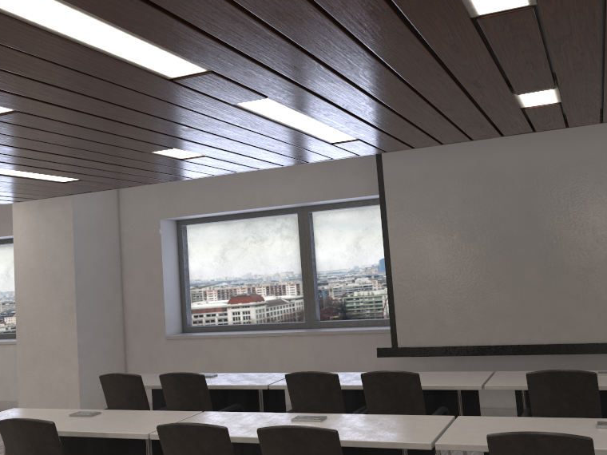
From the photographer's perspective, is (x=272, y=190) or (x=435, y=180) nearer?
(x=435, y=180)

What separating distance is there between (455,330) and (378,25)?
4.53 m

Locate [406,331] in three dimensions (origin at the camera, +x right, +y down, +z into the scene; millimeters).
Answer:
(972, 987, 6805)

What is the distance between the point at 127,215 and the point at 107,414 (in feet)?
15.4

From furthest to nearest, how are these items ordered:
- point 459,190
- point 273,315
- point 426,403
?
1. point 273,315
2. point 459,190
3. point 426,403

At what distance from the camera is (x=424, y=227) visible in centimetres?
676

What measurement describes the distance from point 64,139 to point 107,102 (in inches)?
35.4

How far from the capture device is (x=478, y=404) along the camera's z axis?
5.16m

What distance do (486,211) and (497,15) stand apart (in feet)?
13.6

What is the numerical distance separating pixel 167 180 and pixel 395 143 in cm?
214

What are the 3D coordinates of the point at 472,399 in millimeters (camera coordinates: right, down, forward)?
(1211, 1233, 5180)

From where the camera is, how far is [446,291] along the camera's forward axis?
6670mm

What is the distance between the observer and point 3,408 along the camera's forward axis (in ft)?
31.1

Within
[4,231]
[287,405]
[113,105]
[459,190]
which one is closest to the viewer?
[113,105]

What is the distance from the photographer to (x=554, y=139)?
6343 millimetres

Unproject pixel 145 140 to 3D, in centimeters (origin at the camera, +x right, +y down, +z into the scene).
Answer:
(-98, -54, 436)

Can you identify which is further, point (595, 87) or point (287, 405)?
point (287, 405)

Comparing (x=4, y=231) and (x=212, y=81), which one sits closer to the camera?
(x=212, y=81)

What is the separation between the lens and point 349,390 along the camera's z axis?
5.53 m

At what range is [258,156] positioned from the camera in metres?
5.27

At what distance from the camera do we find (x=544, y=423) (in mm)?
3473

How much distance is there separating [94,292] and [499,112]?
561 cm

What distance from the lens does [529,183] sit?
6.41 m
